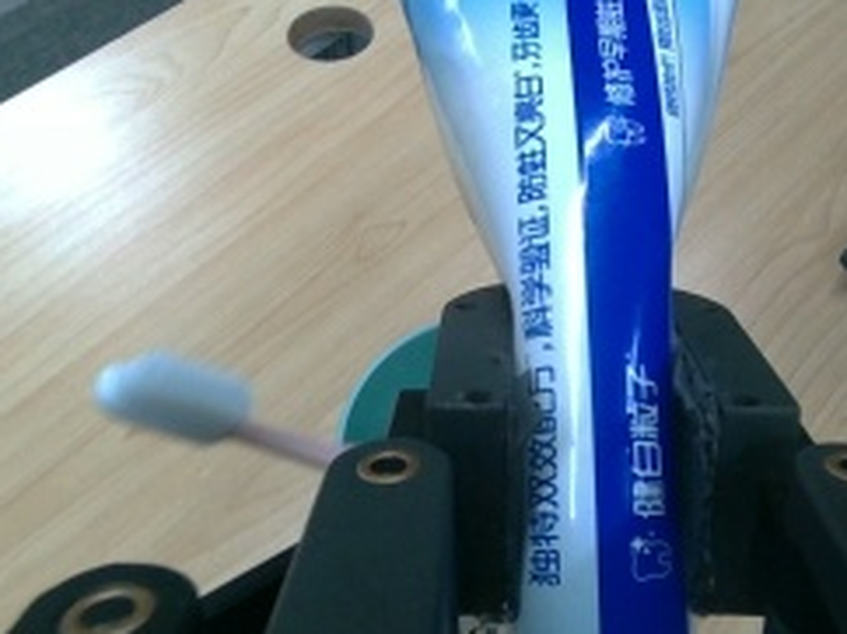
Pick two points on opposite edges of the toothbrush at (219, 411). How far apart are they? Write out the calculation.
Real size ≈ 1.4 cm
Edge pixels: (211, 443), (230, 376)
Size in pixels = √((230 − 211)² + (443 − 376)²) = 70 px
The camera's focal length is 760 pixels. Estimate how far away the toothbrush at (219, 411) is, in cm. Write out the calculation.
Depth = focal length × real size / size in pixels = 760 × 1.4 / 70 = 15.2 cm
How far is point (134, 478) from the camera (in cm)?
30.0
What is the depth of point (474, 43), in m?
0.10
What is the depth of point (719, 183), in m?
0.39
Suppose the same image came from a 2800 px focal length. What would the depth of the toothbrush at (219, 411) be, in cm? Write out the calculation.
Depth = focal length × real size / size in pixels = 2800 × 1.4 / 70 = 56.0 cm
